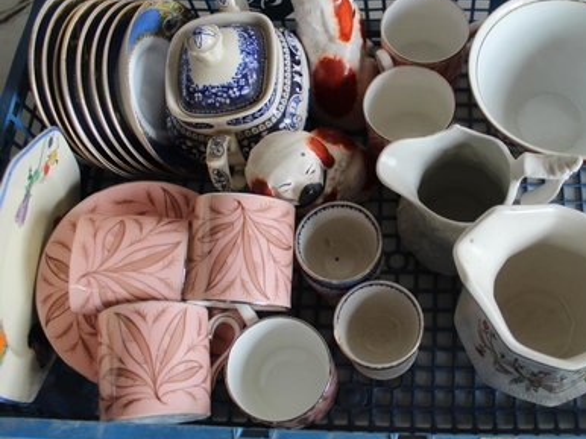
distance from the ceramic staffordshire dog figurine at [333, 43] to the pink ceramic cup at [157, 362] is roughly 0.253 m
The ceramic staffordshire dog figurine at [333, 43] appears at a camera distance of 0.689 m.
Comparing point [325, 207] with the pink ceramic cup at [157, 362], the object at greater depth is point [325, 207].
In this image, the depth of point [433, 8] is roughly 0.751 m.
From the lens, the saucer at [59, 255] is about 0.642 m away.
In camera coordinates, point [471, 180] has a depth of 0.673 m.
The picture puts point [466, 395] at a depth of 0.699 m.
